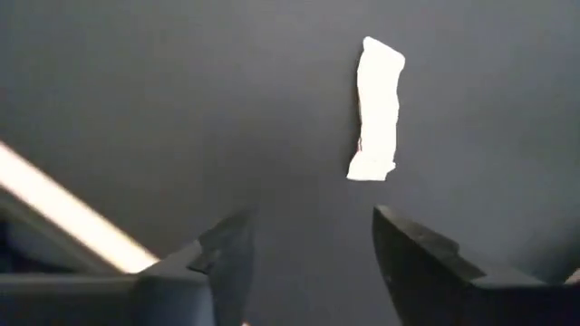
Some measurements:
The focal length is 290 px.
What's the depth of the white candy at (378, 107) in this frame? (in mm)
about 178 millimeters
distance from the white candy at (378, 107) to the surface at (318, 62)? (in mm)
about 46 millimeters
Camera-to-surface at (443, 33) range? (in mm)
about 181 millimeters
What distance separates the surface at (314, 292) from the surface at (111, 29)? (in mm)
about 217 millimeters
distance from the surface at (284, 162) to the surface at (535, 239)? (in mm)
about 186 millimeters
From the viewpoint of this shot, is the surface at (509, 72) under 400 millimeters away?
yes
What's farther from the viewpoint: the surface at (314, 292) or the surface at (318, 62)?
the surface at (314, 292)
